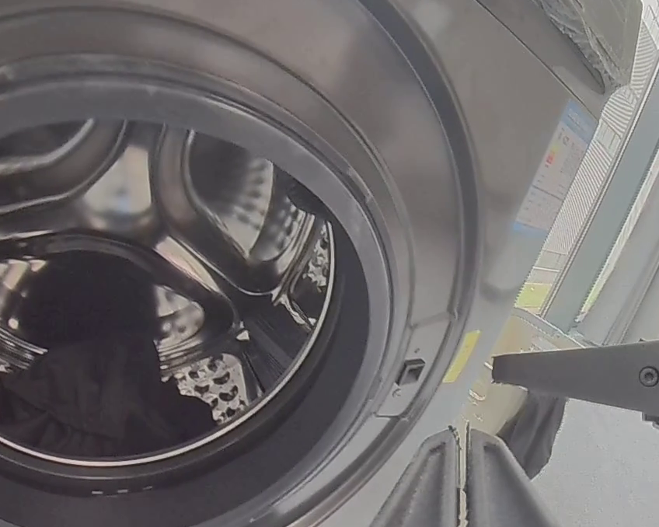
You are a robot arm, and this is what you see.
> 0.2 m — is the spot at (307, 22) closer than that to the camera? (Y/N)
Y
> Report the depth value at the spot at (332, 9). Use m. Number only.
0.157
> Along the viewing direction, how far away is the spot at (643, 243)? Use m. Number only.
1.475
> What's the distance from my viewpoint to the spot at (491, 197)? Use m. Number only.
0.260
